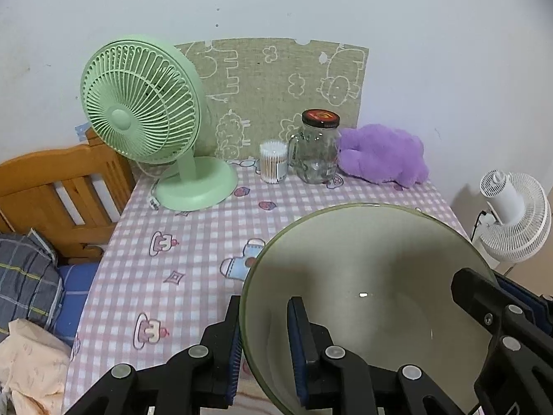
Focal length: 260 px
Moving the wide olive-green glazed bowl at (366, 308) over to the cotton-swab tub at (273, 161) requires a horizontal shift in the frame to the left.
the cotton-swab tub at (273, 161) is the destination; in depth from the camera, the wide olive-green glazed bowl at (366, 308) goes farther
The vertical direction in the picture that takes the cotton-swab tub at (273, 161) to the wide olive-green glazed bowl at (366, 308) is down.
